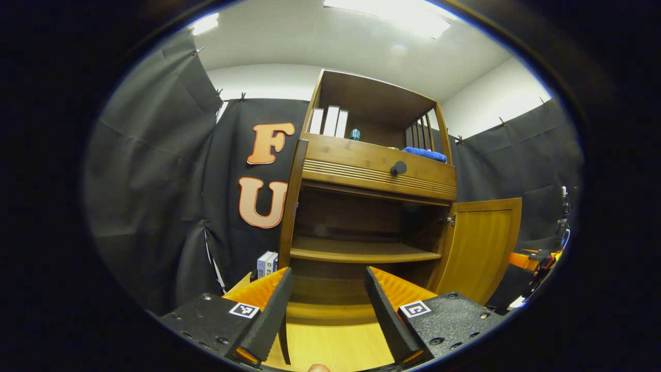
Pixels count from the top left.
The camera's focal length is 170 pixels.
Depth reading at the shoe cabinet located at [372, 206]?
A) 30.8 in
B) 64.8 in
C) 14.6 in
A) 30.8 in
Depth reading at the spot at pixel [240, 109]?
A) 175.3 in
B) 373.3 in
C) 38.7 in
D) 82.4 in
C) 38.7 in
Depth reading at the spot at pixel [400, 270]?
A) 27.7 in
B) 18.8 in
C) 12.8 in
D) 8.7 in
A) 27.7 in
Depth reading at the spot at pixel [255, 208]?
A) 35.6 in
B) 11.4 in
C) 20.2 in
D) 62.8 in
A) 35.6 in
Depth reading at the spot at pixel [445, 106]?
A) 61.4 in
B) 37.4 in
A) 61.4 in
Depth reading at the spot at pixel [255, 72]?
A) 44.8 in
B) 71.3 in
A) 44.8 in
